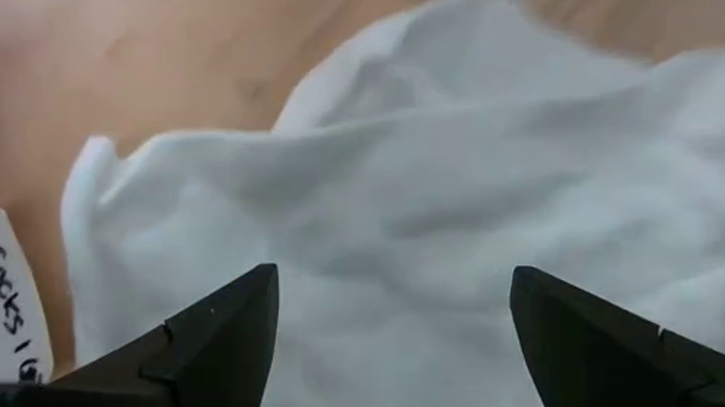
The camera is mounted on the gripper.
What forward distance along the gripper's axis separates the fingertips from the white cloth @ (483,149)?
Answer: Around 3.7 cm forward.
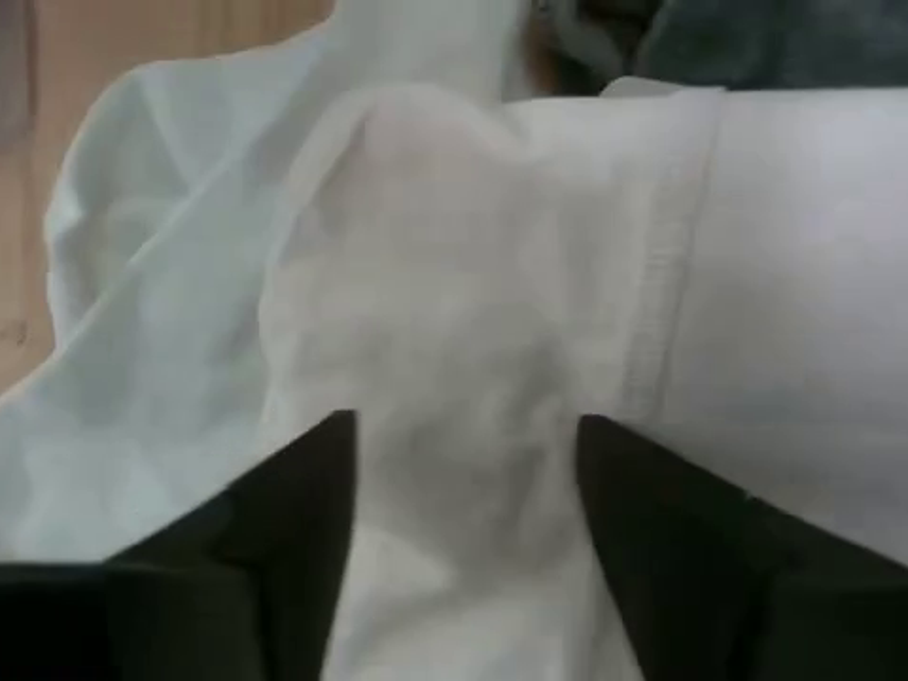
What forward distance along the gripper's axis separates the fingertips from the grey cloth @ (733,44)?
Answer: Around 3.5 cm forward.
